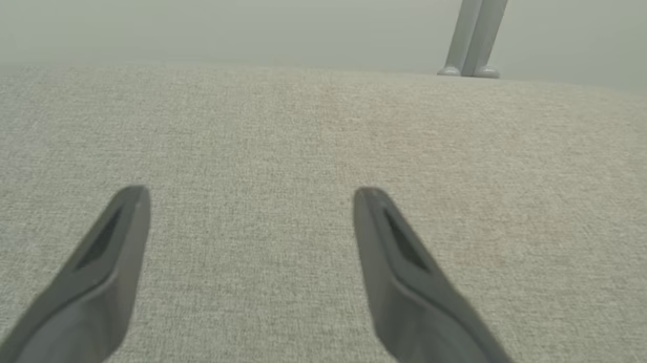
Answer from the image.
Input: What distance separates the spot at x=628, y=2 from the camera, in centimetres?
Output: 76.8 centimetres.
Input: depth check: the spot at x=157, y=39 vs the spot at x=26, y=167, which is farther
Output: The spot at x=157, y=39.
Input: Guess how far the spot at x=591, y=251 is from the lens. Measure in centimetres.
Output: 27.4 centimetres.
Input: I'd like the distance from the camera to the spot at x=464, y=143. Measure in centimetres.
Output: 34.6 centimetres.
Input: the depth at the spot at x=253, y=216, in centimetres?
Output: 26.1 centimetres.
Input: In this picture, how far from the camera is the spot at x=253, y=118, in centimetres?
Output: 34.4 centimetres.
